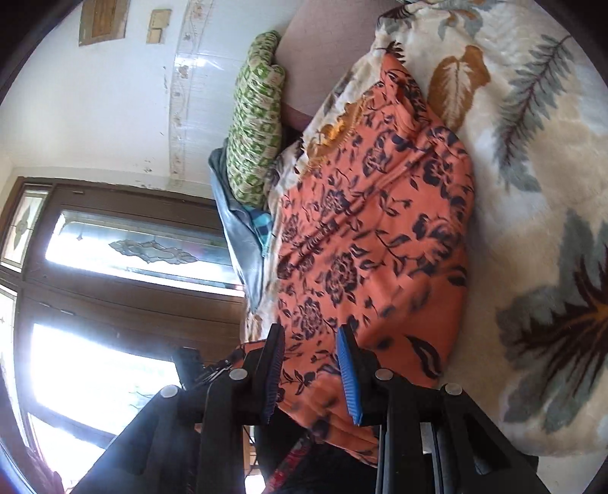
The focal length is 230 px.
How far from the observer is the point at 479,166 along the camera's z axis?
14.0 cm

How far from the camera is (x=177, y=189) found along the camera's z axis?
4.169ft

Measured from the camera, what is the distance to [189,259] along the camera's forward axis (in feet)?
4.055

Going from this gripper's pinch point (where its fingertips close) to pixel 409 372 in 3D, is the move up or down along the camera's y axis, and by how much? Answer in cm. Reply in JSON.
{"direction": "down", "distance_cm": 4.1}

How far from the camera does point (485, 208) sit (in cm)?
13.7

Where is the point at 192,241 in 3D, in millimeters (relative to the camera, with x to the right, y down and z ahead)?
(-692, -155, 1265)

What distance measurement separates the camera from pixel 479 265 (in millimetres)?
144

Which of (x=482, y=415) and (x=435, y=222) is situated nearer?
(x=482, y=415)

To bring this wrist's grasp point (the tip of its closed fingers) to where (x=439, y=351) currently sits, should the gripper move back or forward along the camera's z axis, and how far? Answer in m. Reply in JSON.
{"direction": "forward", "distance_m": 0.021}

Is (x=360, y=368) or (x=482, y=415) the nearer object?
(x=482, y=415)

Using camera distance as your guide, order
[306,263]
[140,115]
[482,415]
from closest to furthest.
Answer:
[482,415]
[306,263]
[140,115]

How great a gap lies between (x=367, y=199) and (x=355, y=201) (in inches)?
0.80

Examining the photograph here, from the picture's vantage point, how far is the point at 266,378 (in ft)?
0.259

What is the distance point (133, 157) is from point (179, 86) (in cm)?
64.6

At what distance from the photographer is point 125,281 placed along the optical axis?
99.6 cm

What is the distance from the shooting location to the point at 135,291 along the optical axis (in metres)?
1.015

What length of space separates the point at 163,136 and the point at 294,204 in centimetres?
100.6

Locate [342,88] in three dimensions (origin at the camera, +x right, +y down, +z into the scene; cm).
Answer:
(7.7, -40.3, 40.8)

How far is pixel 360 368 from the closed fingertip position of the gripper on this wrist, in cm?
4.9

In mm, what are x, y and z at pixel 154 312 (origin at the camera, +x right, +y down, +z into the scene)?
(-825, 239, 1041)

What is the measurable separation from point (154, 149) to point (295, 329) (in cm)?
130.9

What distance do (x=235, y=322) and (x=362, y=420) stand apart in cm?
127.6

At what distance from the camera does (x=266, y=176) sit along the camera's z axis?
2.339 ft

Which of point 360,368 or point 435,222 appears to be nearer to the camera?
point 360,368

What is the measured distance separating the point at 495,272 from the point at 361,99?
14.85 inches

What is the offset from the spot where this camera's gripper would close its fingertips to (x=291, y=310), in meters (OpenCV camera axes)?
(-0.034, 0.046, 0.322)

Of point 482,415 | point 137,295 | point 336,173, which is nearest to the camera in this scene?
point 482,415
